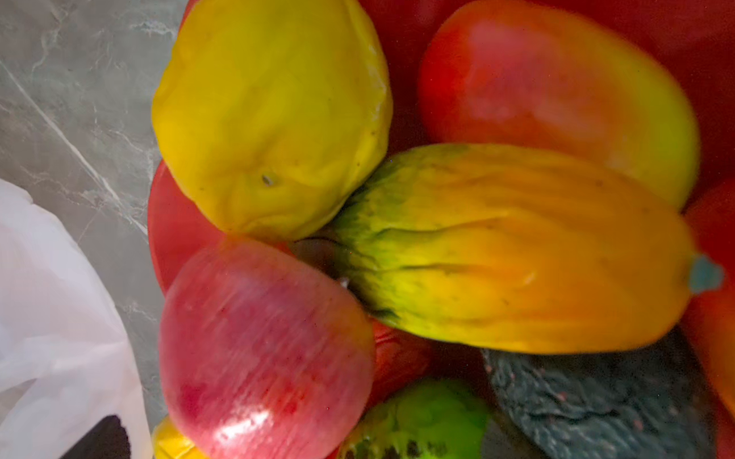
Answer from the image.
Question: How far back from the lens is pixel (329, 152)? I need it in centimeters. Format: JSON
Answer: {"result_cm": 9.5}

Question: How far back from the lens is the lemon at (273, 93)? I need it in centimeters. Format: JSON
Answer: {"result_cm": 8.6}

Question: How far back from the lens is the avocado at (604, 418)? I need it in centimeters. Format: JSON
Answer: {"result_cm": 11.0}

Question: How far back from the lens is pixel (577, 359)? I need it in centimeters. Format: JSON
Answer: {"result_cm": 11.0}

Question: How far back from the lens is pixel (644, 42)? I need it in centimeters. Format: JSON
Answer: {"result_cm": 11.5}

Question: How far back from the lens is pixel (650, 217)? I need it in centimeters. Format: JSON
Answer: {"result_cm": 7.5}

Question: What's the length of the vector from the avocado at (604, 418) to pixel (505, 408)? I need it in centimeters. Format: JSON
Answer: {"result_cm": 2.5}

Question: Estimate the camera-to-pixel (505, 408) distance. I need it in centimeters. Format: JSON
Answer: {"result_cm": 12.5}

